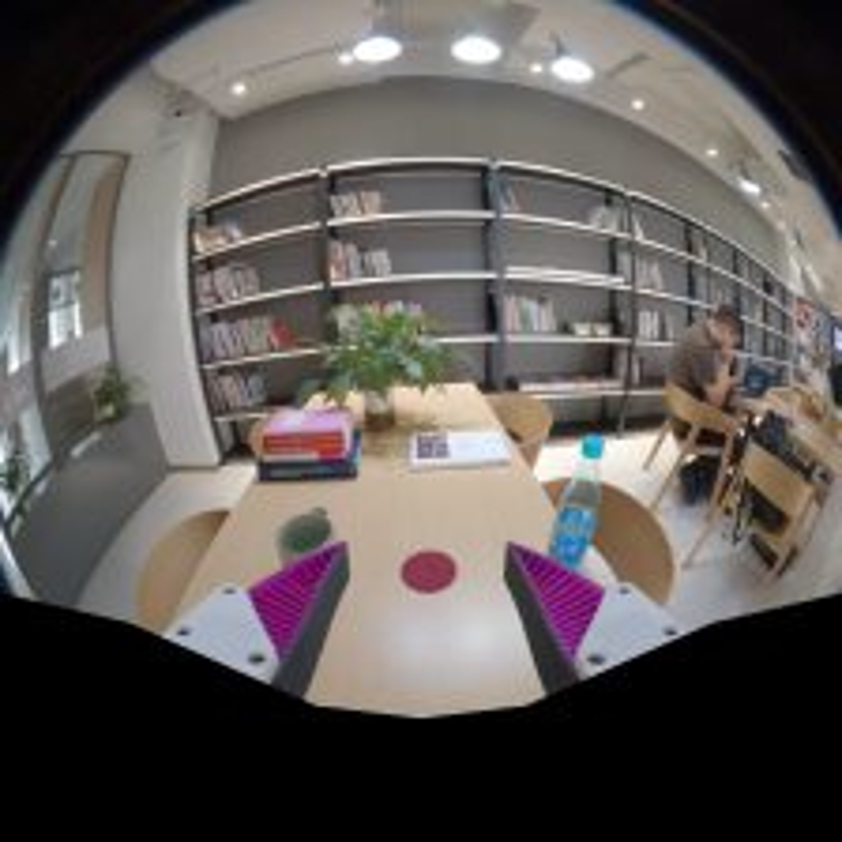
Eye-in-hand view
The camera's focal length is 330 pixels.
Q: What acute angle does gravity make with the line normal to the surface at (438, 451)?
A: ~1 degree
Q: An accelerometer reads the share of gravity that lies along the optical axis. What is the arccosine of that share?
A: ~67 degrees
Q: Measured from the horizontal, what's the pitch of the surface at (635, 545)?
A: ~68 degrees
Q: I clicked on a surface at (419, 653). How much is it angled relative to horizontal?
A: ~0 degrees
